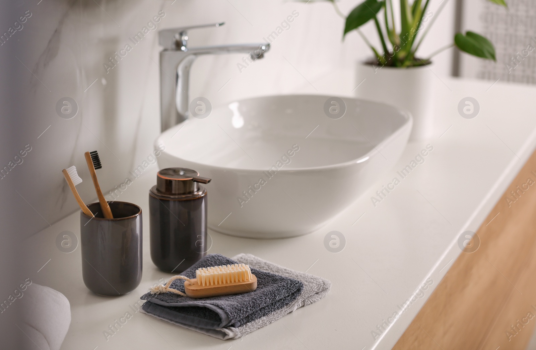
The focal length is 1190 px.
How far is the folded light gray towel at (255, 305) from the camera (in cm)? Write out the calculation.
Endpoints: (141, 298), (330, 284)
Actual span ≈ 26.8 cm
Apparent span = √((330 - 141)² + (298 - 284)²) = 190 px
Depth = focal length · actual span / apparent span = 1190 · 26.8 / 190 = 167.9 cm
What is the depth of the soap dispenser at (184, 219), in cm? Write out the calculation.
Endpoints: (181, 167), (175, 272)
Actual span ≈ 15.2 cm
Apparent span = √((181 - 175)² + (272 - 167)²) = 105 px
Depth = focal length · actual span / apparent span = 1190 · 15.2 / 105 = 172.3 cm
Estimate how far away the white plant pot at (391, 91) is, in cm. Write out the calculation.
Endpoints: (354, 94), (433, 94)
Actual span ≈ 16.2 cm
Apparent span = 433 - 354 = 79 px
Depth = focal length · actual span / apparent span = 1190 · 16.2 / 79 = 244.0 cm
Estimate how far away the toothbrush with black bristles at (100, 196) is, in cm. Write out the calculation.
Endpoints: (90, 152), (111, 218)
Actual span ≈ 9.7 cm
Apparent span = √((111 - 90)² + (218 - 152)²) = 69 px
Depth = focal length · actual span / apparent span = 1190 · 9.7 / 69 = 167.3 cm
